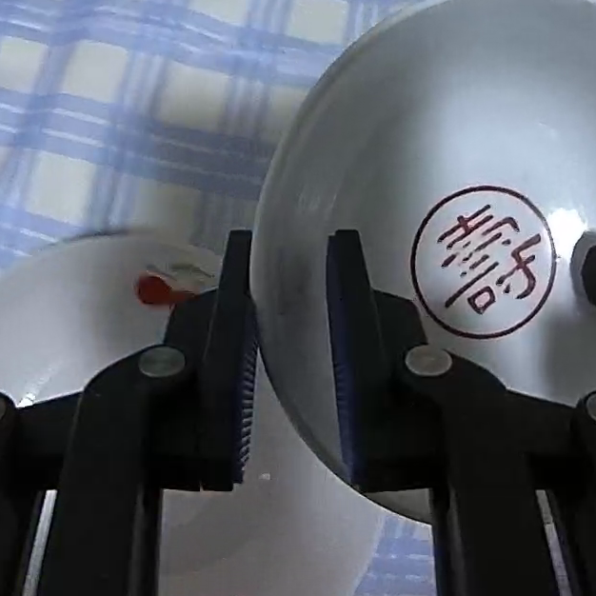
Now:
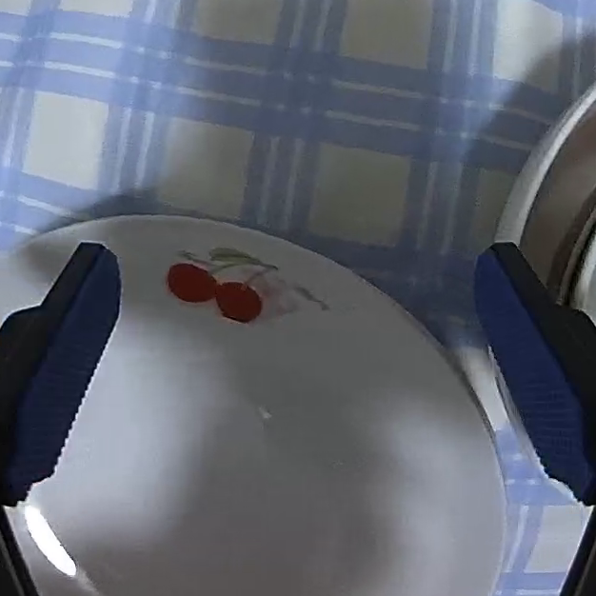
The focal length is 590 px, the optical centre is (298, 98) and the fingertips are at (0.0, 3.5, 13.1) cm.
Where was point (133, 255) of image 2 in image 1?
[111, 268]
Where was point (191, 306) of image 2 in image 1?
[152, 307]
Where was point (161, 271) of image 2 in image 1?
[131, 280]
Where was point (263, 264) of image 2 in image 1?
[205, 274]
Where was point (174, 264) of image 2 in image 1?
[142, 275]
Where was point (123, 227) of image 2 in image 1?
[104, 246]
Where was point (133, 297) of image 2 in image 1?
[106, 300]
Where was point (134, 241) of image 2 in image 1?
[113, 257]
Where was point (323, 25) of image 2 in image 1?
[251, 118]
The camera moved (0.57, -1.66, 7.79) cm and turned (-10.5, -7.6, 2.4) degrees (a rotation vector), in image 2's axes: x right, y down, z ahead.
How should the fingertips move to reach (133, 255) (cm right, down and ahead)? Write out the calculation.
Match in image 1: (111, 268)
Lens distortion: significant, but it mostly cancels in the depth
Corrected for the turn = (111, 268) rotated by (10.5, 7.6, -2.4) degrees = (204, 158)
Disparity in y = 158 − 255 = -97 px
Pixels from centre = 158 − 98 = 60 px
Depth = (focal length × move down − pixels from centre × move ahead) / disparity = (590 × (-1.66) − 60 × 7.79) / (-97) = (-979.4 − 467.4) / (-97) = -1446.8 / (-97) = 14.9 cm
Right of the camera ≈ -4.4 cm
Down from the camera ≈ 4.2 cm
Offset = (right, down, depth) − fingertips = (-4.4, 4.2, 14.9) − (0.0, 3.5, 13.1) = (-4.4, 0.7, 1.8) cm
Would the fingertips close on that exact spot? no
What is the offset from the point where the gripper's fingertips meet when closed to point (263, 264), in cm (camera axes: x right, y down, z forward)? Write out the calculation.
Match in image 1: (205, 274)
Lens distortion: small
Corrected for the turn = (205, 274) rotated by (10.5, 7.6, -2.4) degrees = (291, 162)
Disparity in y = 162 − 264 = -102 px
Pixels from centre = 162 − 98 = 64 px
Depth = (focal length × move down − pixels from centre × move ahead) / disparity = (590 × (-1.66) − 64 × 7.79) / (-102) = (-979.4 − 498.56) / (-102) = -1477.96 / (-102) = 14.5 cm
Right of the camera = (x − centre x) × depth / focal length = (263 − 298) × 14.5 / 590 = -0.9 cm
Down from the camera = (y − centre y) × depth / focal length = (264 − 98) × 14.5 / 590 = 4.1 cm
Offset = (right, down, depth) − fingertips = (-0.9, 4.1, 14.5) − (0.0, 3.5, 13.1) = (-0.9, 0.6, 1.4) cm
Would the fingertips close on that exact spot? maybe
